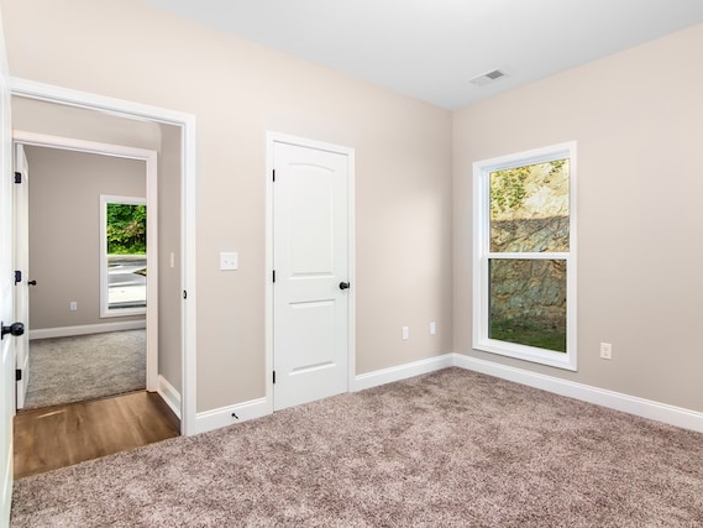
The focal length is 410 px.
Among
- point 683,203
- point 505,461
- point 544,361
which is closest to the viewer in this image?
point 505,461

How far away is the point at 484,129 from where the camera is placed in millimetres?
3933

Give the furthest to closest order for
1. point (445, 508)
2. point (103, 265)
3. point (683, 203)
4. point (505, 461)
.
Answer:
point (103, 265), point (683, 203), point (505, 461), point (445, 508)

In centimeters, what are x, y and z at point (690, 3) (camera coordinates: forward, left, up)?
(244, -200, 154)

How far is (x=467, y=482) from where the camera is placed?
81.9 inches

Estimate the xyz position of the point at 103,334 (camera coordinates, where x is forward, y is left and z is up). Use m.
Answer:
(5.88, 3.65, -1.03)

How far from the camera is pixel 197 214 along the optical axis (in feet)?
8.60

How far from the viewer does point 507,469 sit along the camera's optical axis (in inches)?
87.2

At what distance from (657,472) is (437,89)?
319 centimetres

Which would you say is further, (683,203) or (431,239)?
(431,239)

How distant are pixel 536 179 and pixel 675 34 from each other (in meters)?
1.31

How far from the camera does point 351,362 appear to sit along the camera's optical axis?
3.43 m

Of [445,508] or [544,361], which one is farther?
[544,361]

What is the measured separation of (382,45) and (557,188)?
6.27 ft

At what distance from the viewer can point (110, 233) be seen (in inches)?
250

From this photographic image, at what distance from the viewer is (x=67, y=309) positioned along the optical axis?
5777mm

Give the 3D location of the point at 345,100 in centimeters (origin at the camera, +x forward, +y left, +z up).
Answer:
(338, 5, 136)

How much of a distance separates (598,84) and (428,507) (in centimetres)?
321

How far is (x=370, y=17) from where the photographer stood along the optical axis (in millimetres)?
2577

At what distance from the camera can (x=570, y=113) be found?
131 inches

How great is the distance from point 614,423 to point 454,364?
160cm

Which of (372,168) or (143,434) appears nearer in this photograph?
(143,434)

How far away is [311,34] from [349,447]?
270cm
